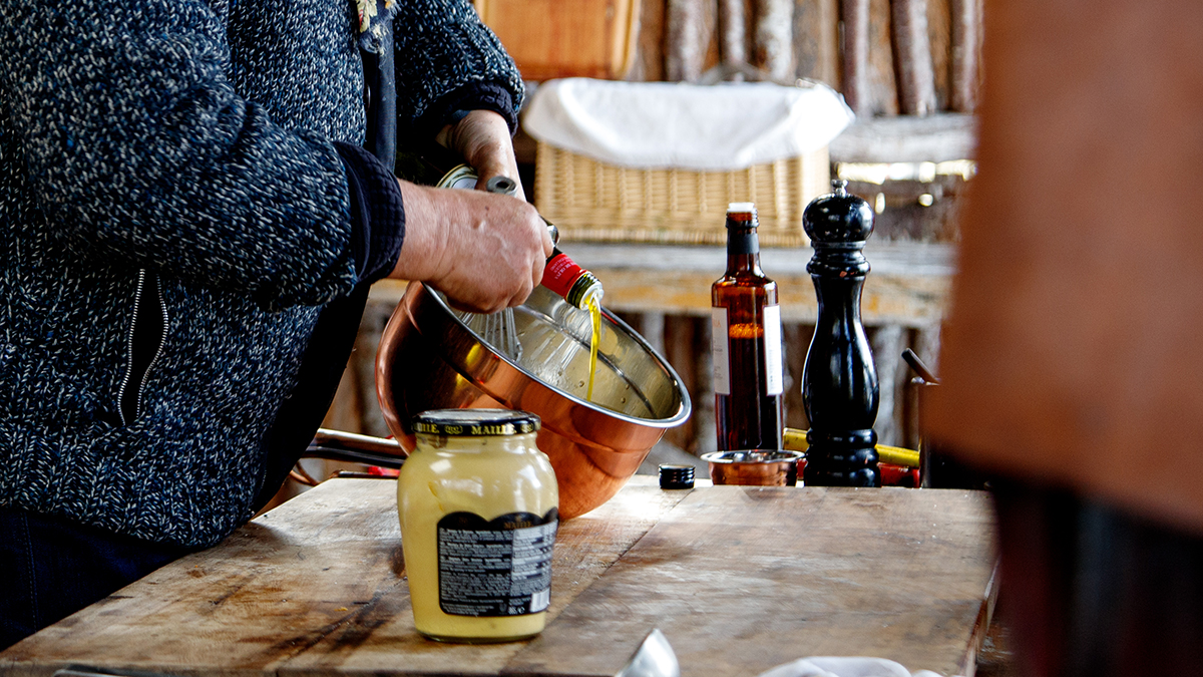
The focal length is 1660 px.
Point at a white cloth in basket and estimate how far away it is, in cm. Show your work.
Location: (684, 121)
Endpoints: (522, 119), (849, 121)
Apparent span = √((849 - 522)² + (121 - 119)²) = 327 px
True span ≈ 50.6 cm
Depth = focal length × true span / apparent span = 1660 × 50.6 / 327 = 256.9 cm
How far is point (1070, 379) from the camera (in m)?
0.69
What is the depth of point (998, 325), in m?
0.70
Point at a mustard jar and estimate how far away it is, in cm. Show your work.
Location: (476, 526)
Endpoints: (474, 409), (481, 641)
Apparent span = √((481 - 474)² + (641 - 409)²) = 232 px
True span ≈ 14.6 cm
Depth = focal length × true span / apparent span = 1660 × 14.6 / 232 = 104.5 cm
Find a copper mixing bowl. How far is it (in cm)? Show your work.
Location: (535, 385)
Endpoints: (381, 337), (682, 421)
Apparent span = √((682 - 381)² + (421 - 337)²) = 313 px
True span ≈ 24.6 cm
Depth = focal length × true span / apparent span = 1660 × 24.6 / 313 = 130.5 cm
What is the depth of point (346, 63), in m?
1.32
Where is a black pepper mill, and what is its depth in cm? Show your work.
Location: (838, 347)
Endpoints: (836, 181), (841, 484)
Apparent span = √((841 - 836)² + (484 - 181)²) = 303 px
True span ≈ 28.2 cm
Depth = focal length × true span / apparent span = 1660 × 28.2 / 303 = 154.5 cm
